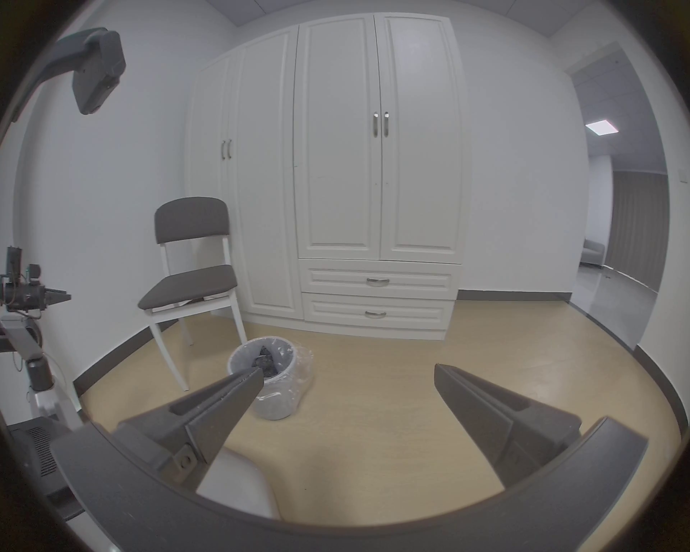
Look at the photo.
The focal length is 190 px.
**Question:** Of the point at x=341, y=430 and the point at x=284, y=335, which sits deeper in the scene? Reply in plain English.
**Answer:** The point at x=284, y=335, it's more distant.

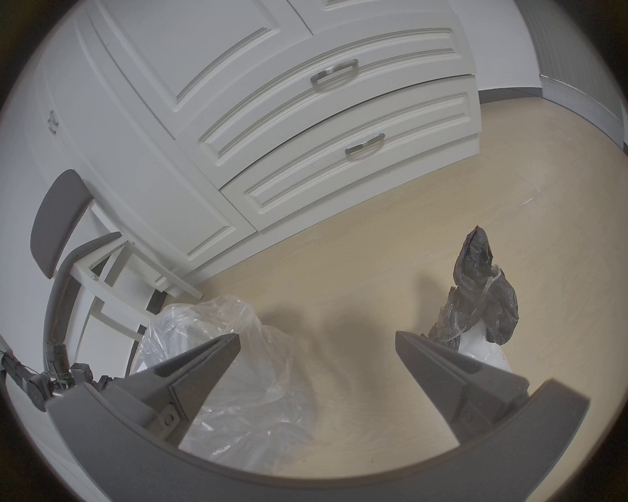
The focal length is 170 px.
**Question:** Of the point at x=451, y=332 and the point at x=164, y=285, which sits deeper in the scene? Reply in plain English.
**Answer:** The point at x=164, y=285, it's more distant.

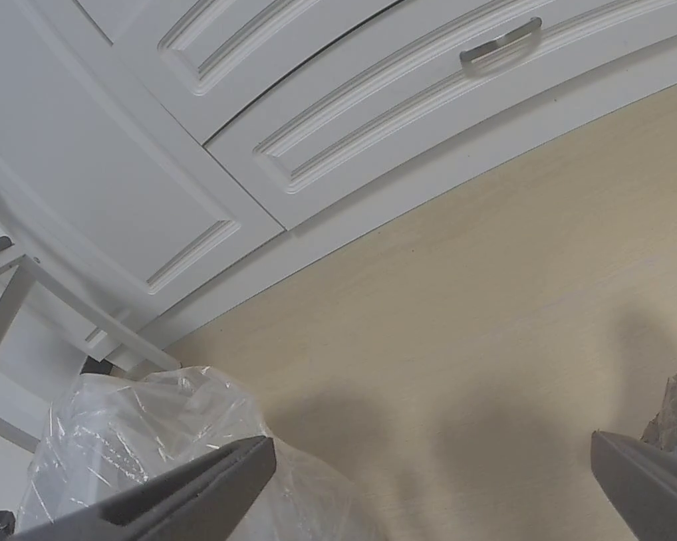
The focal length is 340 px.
**Question:** Of the point at x=509, y=378 and the point at x=361, y=165, which sits deeper in the scene? Reply in plain English.
**Answer:** The point at x=361, y=165, it's more distant.

